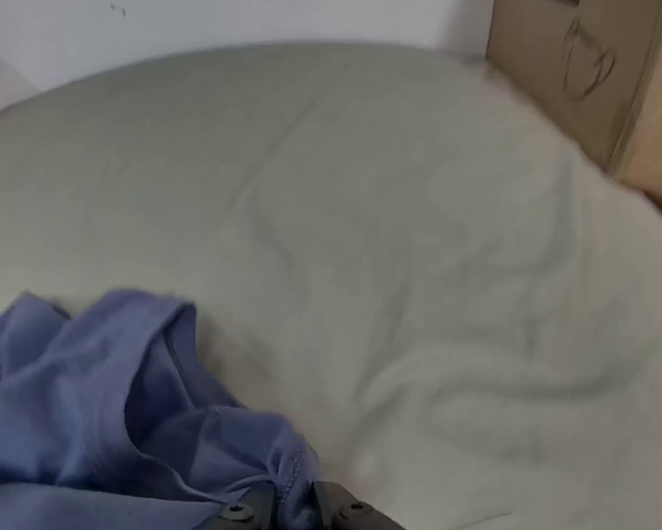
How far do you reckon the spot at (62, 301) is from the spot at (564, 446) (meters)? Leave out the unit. 0.348
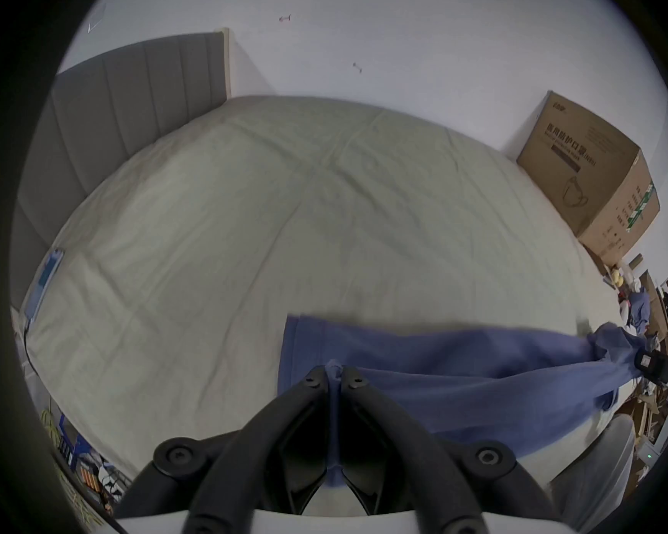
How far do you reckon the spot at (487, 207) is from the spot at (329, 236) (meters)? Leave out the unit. 0.352
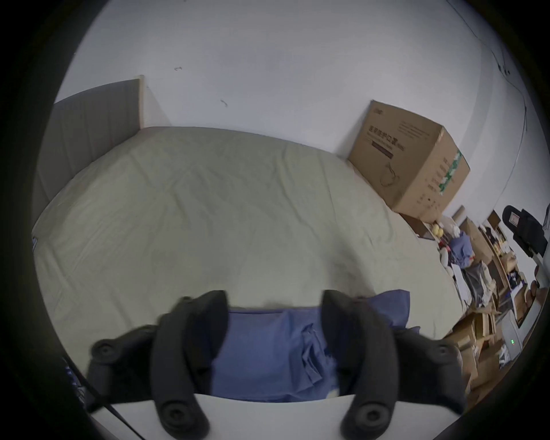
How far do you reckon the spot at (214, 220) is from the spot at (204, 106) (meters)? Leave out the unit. 0.866
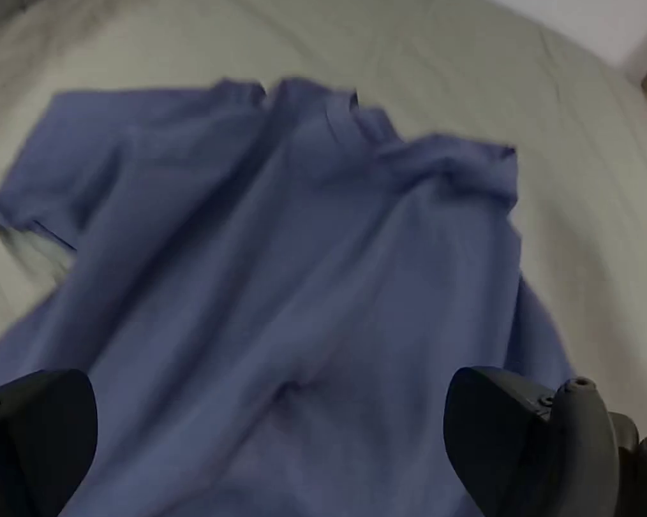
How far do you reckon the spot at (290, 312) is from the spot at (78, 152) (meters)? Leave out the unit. 0.202
